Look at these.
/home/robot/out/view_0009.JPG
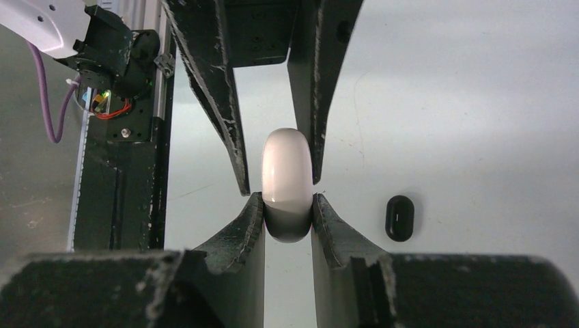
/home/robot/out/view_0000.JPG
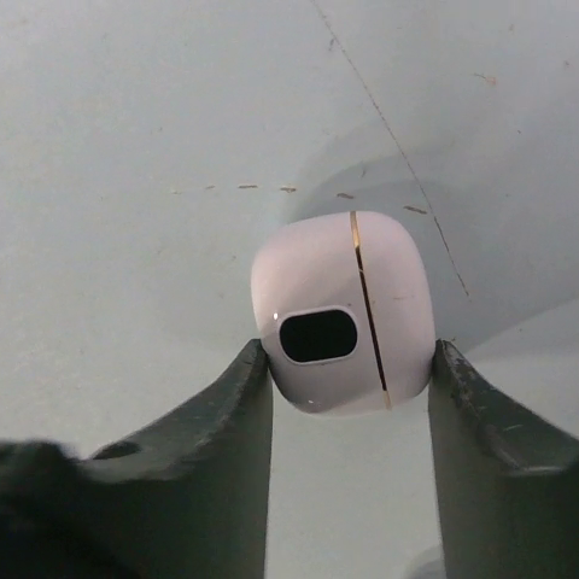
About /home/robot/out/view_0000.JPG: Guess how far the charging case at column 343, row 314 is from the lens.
about 12.3 centimetres
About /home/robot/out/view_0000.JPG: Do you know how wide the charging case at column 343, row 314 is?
about 4.3 centimetres
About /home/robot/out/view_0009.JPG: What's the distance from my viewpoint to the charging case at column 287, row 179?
about 12.3 centimetres
